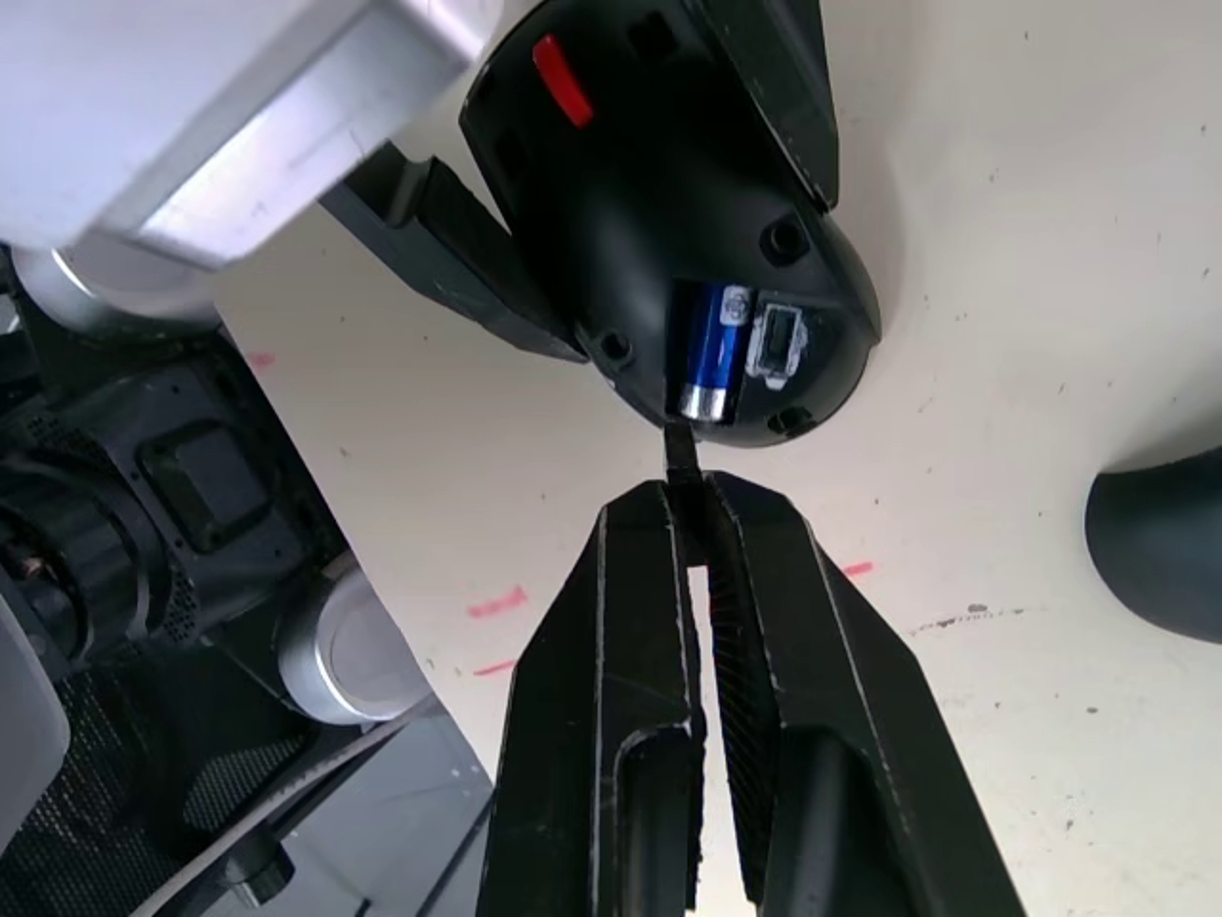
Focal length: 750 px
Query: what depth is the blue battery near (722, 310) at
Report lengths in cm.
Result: Approximately 14.2 centimeters
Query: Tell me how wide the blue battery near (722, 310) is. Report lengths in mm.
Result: Approximately 10 millimeters
